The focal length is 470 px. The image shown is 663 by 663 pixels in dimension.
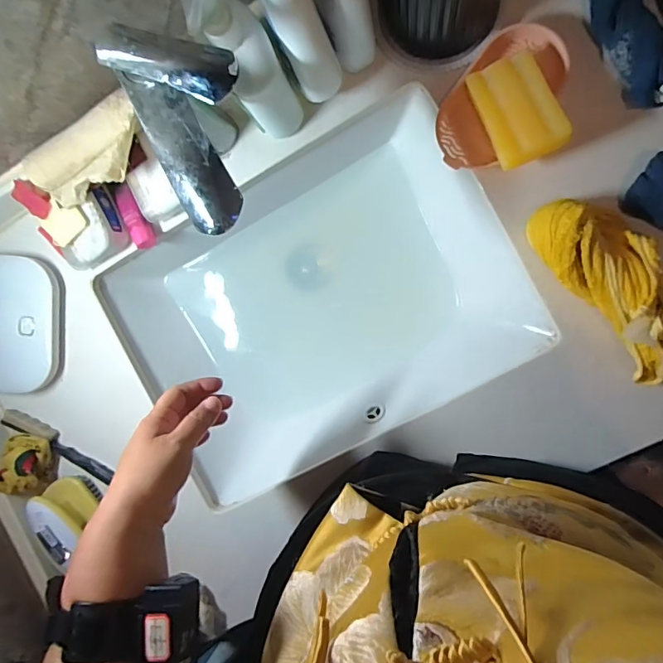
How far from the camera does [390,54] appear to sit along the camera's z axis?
1.638 ft

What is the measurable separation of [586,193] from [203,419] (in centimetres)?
45.4

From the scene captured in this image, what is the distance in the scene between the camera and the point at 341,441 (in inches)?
22.46

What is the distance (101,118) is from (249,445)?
0.421 meters

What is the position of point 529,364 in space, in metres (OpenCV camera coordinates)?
(0.217, 0.036, 0.516)

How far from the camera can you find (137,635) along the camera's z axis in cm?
32.3

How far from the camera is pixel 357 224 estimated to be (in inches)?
25.48

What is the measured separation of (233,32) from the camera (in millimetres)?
400

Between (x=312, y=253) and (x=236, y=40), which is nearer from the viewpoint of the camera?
(x=236, y=40)

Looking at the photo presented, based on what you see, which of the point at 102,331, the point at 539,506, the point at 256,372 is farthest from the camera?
the point at 256,372

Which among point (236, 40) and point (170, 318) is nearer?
point (236, 40)

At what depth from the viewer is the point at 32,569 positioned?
53.7 cm

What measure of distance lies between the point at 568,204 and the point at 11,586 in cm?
71.2

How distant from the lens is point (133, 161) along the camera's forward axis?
507mm

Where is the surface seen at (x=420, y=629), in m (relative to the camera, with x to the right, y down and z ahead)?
(0.043, 0.145, 0.228)

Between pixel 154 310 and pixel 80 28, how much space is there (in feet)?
1.043

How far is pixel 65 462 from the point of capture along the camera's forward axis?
1.931 ft

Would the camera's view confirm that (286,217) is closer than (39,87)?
No

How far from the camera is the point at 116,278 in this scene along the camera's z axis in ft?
1.954

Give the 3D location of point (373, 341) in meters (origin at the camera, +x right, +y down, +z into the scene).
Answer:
(0.058, 0.014, 0.653)

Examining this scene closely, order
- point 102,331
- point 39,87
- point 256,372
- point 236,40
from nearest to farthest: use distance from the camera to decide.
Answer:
point 236,40 < point 39,87 < point 102,331 < point 256,372

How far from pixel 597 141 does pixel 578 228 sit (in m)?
0.141

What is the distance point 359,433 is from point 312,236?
0.282 metres
